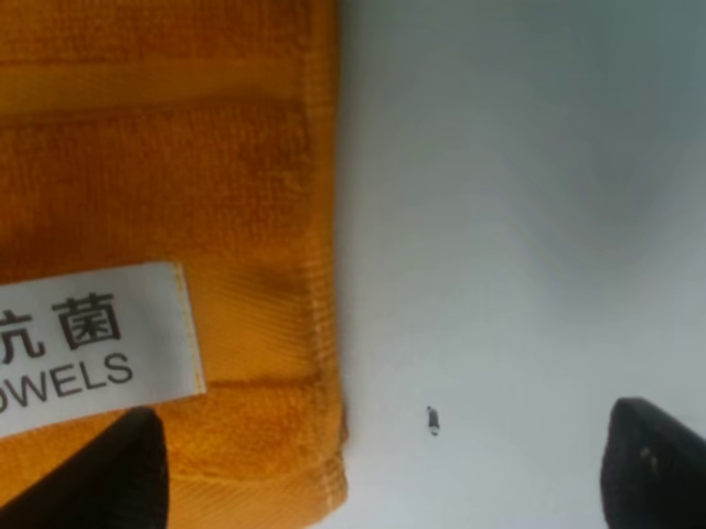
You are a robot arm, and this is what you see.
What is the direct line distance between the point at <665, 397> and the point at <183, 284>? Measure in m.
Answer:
0.108 metres
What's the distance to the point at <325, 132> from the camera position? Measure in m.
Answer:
0.129 metres
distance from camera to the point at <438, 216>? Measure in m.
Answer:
0.140 metres
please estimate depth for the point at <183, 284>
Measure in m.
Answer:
0.127 metres
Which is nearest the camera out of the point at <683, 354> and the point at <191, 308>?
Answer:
The point at <191, 308>
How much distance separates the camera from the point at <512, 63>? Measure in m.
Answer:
0.134 metres
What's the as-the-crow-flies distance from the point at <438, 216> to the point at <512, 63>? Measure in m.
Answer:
0.033 metres
